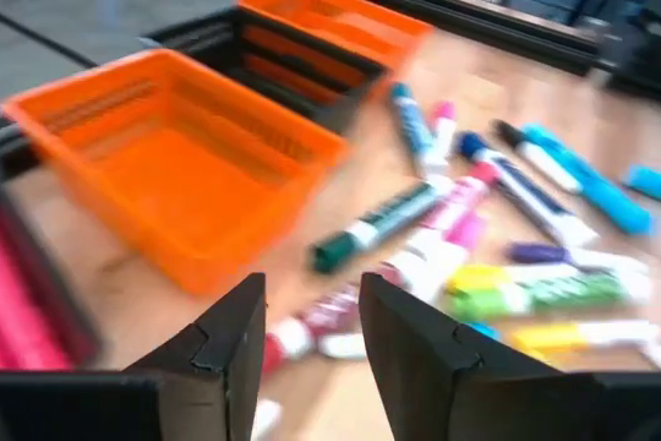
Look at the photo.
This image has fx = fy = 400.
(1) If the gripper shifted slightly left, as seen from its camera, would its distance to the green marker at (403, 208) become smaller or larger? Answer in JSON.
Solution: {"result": "larger"}
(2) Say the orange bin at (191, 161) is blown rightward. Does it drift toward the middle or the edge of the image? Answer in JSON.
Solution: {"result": "the middle"}
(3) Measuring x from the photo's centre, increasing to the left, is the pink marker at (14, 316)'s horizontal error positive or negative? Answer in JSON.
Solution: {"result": "positive"}
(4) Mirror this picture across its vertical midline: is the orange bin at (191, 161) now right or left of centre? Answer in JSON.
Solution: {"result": "right"}
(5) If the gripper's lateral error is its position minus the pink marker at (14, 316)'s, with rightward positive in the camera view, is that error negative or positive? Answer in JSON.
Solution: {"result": "positive"}
